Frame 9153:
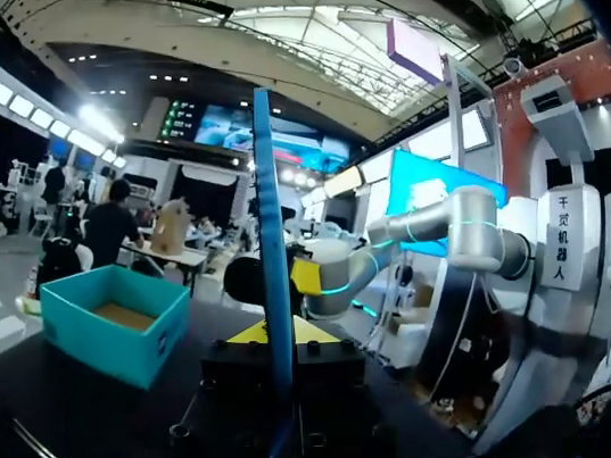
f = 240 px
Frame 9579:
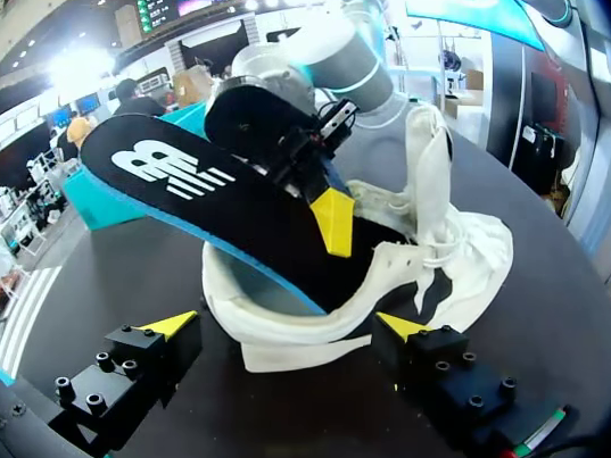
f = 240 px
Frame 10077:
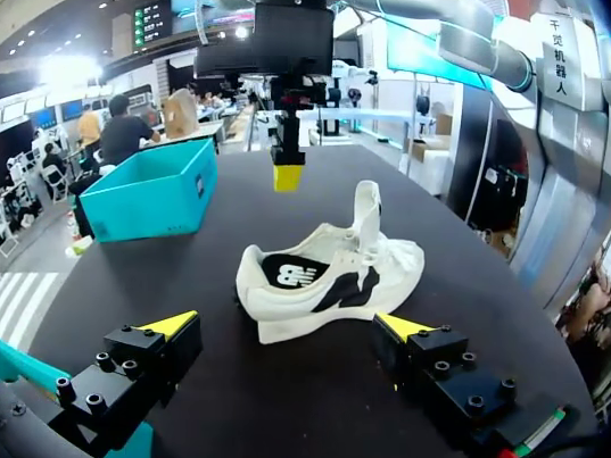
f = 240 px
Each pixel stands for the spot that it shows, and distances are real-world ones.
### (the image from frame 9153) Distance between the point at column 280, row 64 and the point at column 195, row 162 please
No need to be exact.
Approx. 353 cm.

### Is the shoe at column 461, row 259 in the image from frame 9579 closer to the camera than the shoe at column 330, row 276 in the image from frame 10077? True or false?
True.

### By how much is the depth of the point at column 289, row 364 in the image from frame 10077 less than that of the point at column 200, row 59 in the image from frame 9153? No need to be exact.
404 cm.

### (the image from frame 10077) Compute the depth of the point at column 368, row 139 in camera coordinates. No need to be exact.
Approx. 447 cm.

